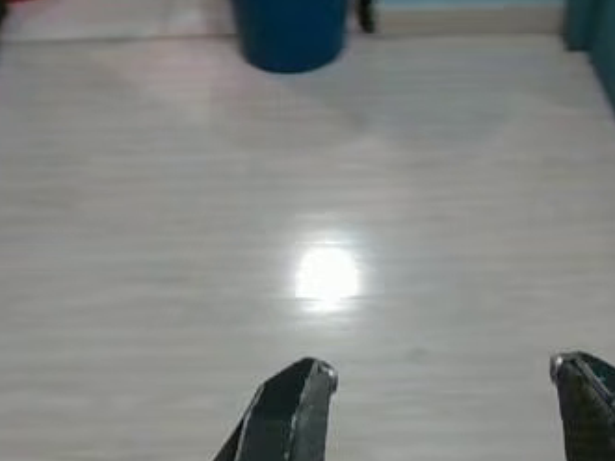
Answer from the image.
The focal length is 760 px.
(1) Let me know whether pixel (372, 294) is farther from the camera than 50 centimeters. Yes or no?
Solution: Yes
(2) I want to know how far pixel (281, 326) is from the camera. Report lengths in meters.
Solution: Approx. 1.071 meters
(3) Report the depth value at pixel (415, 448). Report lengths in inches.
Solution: Approx. 36.0 inches
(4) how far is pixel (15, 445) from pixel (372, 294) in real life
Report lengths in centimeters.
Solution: Approx. 50.0 centimeters
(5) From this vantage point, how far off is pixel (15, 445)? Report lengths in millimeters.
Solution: Approx. 966 millimeters
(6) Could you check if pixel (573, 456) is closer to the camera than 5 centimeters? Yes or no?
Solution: No
